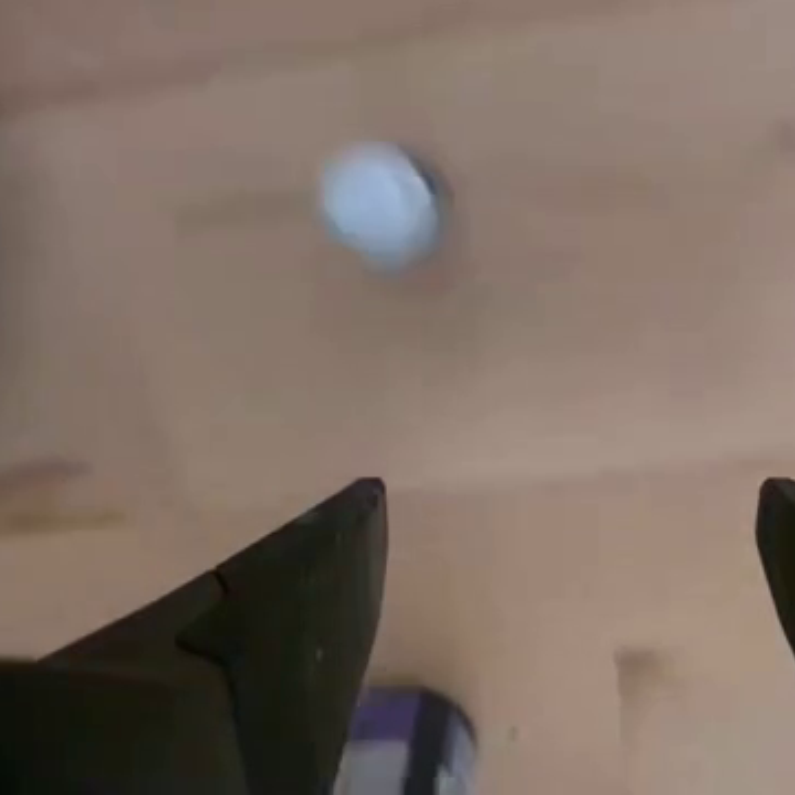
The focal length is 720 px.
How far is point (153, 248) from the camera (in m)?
0.146
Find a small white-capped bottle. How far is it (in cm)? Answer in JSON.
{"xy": [380, 204], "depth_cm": 11.5}
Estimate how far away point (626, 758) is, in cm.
18.0
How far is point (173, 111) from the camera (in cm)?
13.8
